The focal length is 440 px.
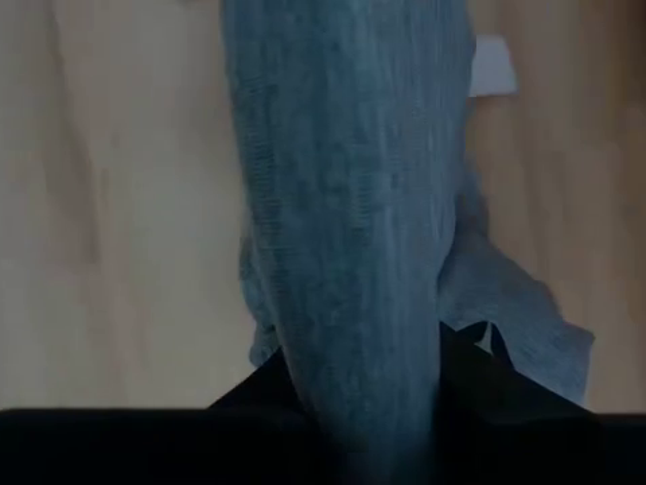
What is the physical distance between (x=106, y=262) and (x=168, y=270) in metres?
0.034

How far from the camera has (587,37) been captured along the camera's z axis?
272 millimetres

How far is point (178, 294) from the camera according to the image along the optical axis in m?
0.248

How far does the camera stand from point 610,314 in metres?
0.274

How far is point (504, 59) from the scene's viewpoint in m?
0.267

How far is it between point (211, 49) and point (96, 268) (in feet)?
0.462

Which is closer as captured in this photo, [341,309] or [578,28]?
[341,309]

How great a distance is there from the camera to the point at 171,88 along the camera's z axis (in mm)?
247

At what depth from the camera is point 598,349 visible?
0.273 m

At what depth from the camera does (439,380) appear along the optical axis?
69mm

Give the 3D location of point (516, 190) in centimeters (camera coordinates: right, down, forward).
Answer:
(12.0, -3.2, 26.7)

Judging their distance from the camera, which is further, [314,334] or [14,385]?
[14,385]

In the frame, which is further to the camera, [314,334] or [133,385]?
[133,385]

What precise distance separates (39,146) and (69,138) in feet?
0.054

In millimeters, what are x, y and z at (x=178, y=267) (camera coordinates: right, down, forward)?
(-82, 14, 248)

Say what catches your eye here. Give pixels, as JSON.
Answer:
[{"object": "grey cloth", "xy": [353, 202]}]

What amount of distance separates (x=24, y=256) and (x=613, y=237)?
0.352 metres

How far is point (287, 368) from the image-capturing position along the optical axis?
69 mm
